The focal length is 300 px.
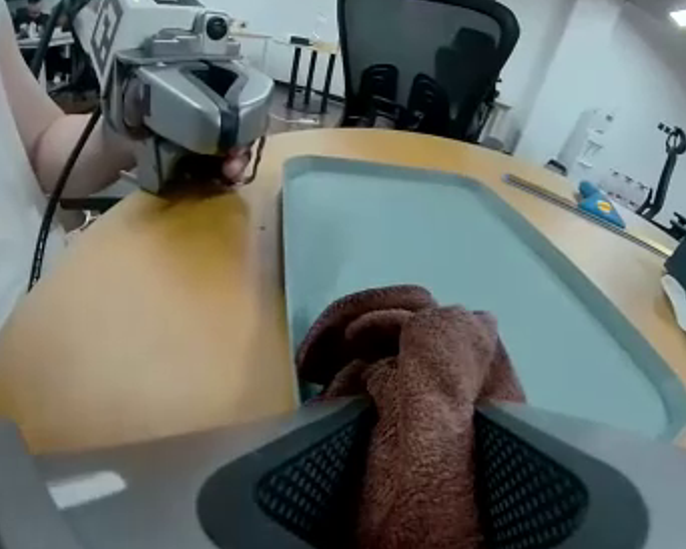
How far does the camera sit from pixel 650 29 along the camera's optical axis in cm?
175.2

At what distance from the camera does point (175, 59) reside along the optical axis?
17.5 cm

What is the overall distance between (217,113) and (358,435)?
154mm

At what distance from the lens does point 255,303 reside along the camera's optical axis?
0.175 m

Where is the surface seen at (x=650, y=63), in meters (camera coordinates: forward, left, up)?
(1.972, -3.655, 2.688)

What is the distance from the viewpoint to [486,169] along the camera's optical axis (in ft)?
1.469

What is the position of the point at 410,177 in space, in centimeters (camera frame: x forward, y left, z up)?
(33.8, -7.5, 11.4)

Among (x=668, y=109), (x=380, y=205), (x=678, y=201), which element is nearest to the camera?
(x=380, y=205)

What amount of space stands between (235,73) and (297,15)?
178.91 inches

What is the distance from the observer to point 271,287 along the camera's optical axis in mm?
186

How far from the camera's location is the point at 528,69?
281.0 centimetres

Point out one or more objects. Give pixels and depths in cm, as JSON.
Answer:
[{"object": "tray", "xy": [494, 279], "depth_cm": 21.8}, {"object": "cloth", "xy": [404, 353], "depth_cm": 10.2}]

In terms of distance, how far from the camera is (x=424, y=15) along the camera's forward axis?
0.588 metres

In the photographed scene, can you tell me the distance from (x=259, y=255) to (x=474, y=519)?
18.4cm

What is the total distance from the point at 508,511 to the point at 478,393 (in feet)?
0.127

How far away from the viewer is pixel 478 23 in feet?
1.724

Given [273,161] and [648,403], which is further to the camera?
[273,161]

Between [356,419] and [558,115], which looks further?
[558,115]
